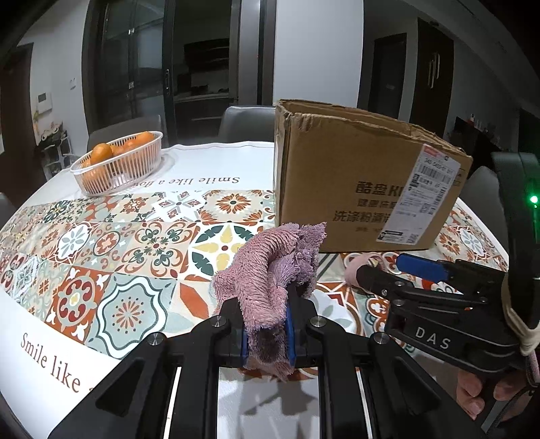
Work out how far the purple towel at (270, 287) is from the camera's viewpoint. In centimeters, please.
9.4 cm
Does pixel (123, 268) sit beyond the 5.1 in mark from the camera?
Yes
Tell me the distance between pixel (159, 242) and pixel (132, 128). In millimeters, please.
592 mm
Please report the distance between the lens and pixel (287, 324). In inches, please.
3.1 in
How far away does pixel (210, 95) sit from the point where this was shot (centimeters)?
260.3 cm
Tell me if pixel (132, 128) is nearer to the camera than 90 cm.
Yes
